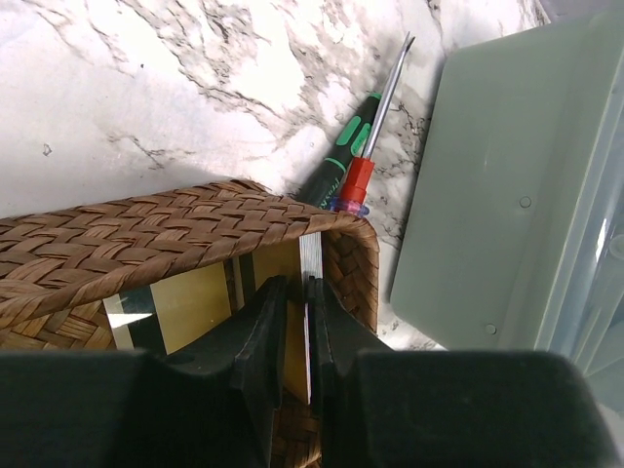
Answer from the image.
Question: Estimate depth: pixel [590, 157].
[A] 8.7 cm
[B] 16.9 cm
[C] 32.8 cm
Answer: B

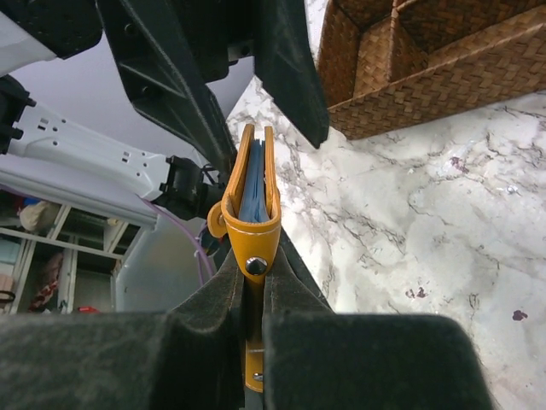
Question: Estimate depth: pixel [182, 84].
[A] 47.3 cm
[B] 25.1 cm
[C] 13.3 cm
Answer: C

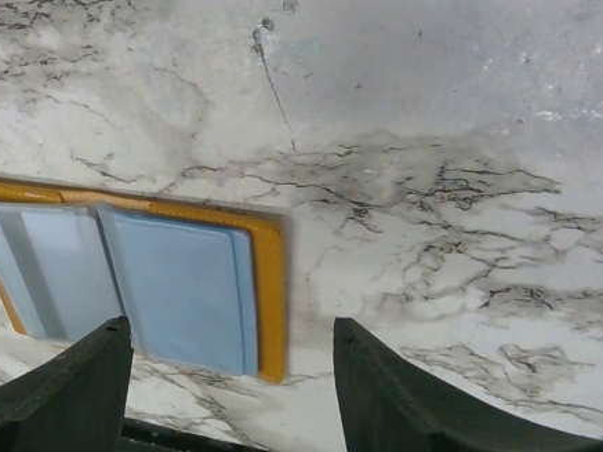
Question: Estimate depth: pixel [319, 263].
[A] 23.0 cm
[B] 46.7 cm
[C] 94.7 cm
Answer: A

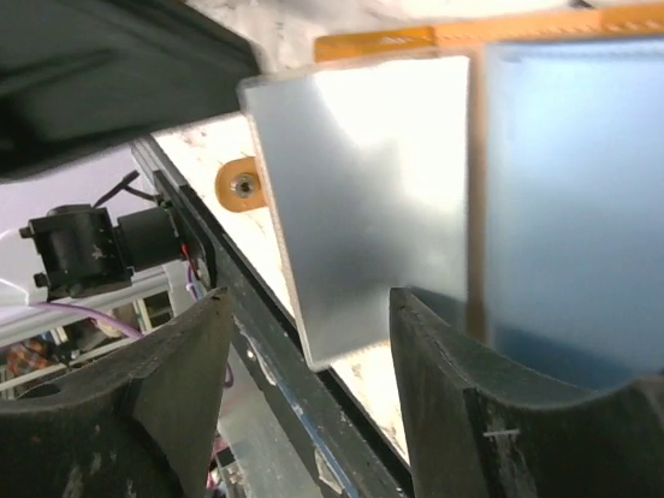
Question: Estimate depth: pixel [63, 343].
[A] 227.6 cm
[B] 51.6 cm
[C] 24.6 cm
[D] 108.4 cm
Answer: A

